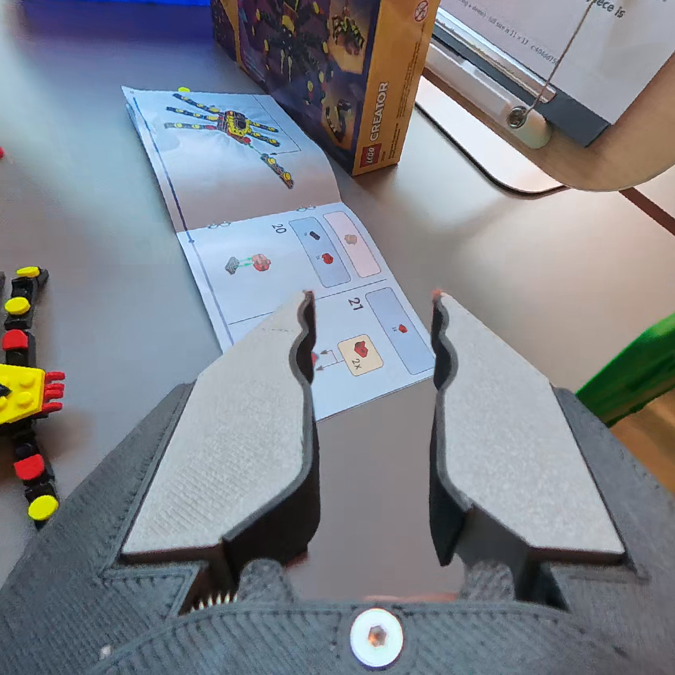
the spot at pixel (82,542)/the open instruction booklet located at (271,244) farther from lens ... the open instruction booklet located at (271,244)
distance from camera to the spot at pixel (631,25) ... 21.0 centimetres
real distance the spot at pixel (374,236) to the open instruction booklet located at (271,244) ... 6.5 centimetres
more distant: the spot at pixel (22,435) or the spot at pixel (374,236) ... the spot at pixel (374,236)
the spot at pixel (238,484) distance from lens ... 7.4 centimetres
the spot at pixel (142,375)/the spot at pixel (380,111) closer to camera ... the spot at pixel (142,375)
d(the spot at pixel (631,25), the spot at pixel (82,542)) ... 30.2 centimetres
